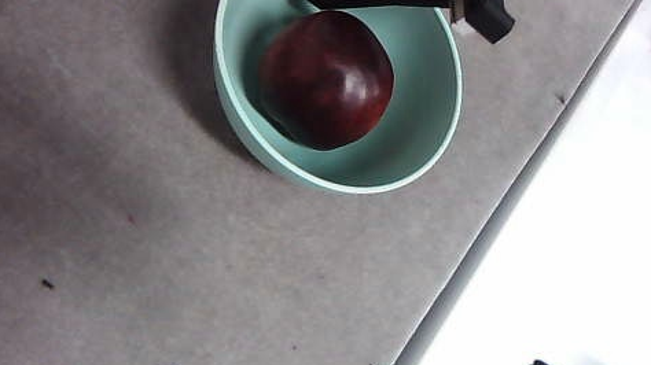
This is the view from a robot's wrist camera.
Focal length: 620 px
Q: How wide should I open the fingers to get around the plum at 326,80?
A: I'd put it at 6.0 centimeters.
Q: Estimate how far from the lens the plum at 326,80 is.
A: It's roughly 27.1 centimeters from the lens.
